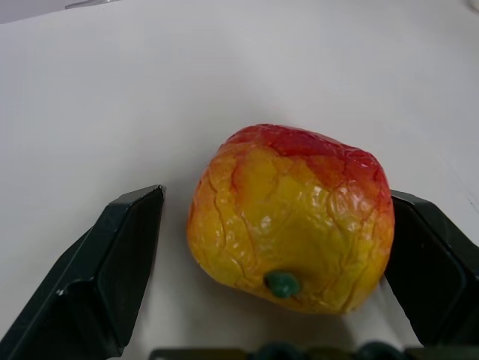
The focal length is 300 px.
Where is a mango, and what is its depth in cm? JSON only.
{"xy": [292, 218], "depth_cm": 6.5}
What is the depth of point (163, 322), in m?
0.086
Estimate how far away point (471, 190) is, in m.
0.113
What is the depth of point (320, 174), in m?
0.068
